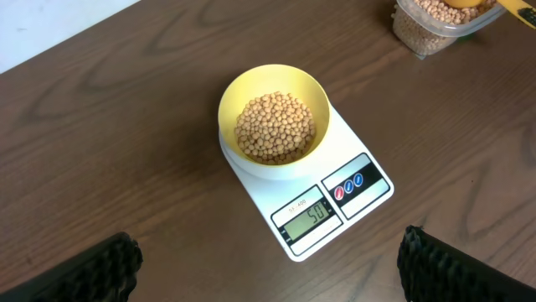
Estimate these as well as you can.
gripper aperture needed for the bowl at (269, 79)? (in millimetres) No need to be exact. Return JSON.
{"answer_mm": 118}
How far is it from the white scale at (311, 205) over to the bowl at (269, 79)? (in millimetres) No need to be exact. Return JSON.
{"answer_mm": 157}
What depth does the camera see the white scale at (311, 205) at? (in millimetres) No need to be exact. Return JSON.
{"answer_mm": 320}
